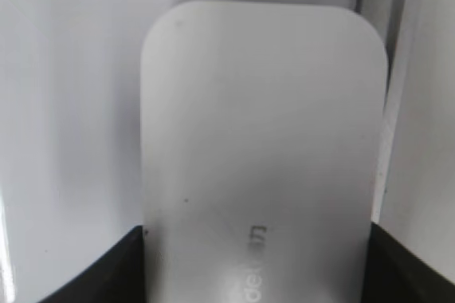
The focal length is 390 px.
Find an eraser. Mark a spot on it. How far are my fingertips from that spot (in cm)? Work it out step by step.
Where the fingertips would meet: pixel (253, 250), depth ≈ 12.1 cm
Eraser: pixel (260, 151), depth ≈ 9.7 cm
Forward = object depth - fingertip depth = 9.7 - 12.1 = -2.4 cm
Right of the fingertips ≈ 0.2 cm
Down from the fingertips ≈ -2.9 cm
Distance = √(forward² + right² + down²) = √((-2.4)² + 0.2² + (-2.9)²) = 3.8 cm
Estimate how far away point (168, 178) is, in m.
0.098
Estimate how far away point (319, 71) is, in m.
0.095
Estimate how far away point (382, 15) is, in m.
0.122
